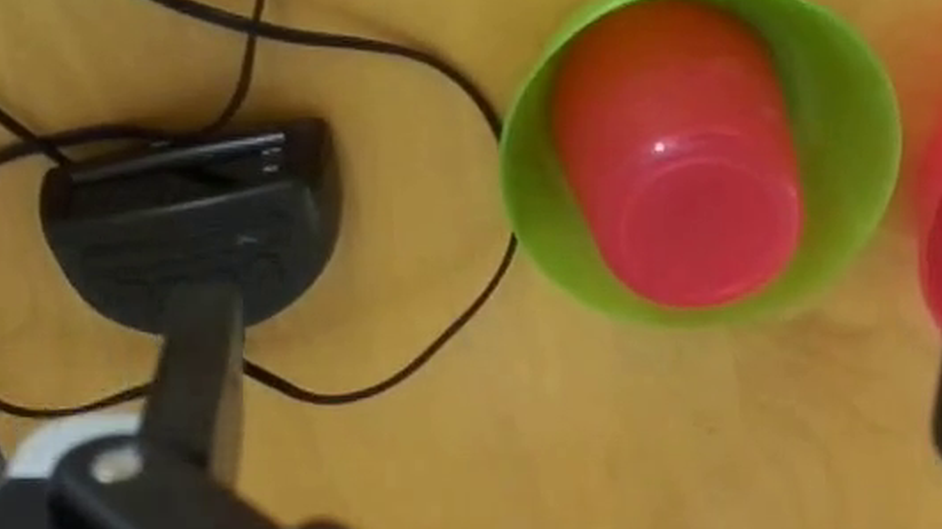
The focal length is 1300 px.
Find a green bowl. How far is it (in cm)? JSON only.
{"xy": [829, 68], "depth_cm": 41.1}
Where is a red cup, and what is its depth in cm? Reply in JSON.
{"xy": [671, 134], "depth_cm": 36.2}
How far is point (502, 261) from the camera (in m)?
0.463
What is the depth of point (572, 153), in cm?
40.9
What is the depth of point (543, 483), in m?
0.515
